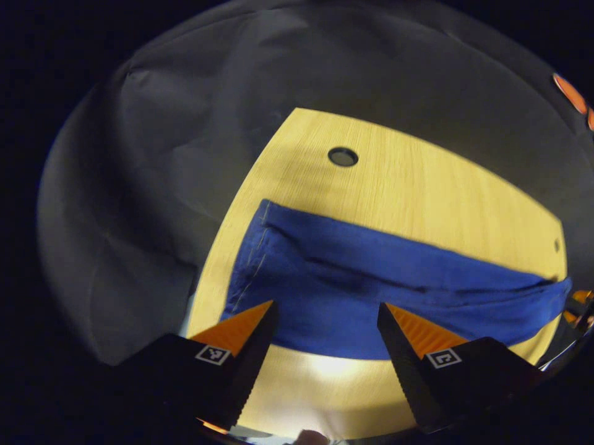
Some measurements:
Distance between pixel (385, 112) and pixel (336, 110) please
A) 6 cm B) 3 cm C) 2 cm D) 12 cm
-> D)
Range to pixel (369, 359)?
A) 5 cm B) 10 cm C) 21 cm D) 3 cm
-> C)
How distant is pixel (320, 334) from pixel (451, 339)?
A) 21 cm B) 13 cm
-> A)
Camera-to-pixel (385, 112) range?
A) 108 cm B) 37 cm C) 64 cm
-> B)
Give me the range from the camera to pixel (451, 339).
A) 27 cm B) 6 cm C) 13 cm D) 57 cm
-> B)
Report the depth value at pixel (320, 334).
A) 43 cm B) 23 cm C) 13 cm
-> B)
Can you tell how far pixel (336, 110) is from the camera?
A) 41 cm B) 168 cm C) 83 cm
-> A)
